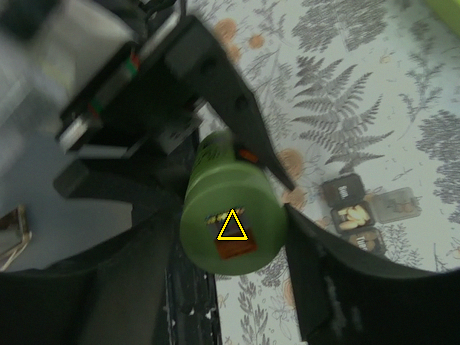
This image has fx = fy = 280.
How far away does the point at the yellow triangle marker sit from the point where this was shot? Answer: Roughly 12.6 centimetres
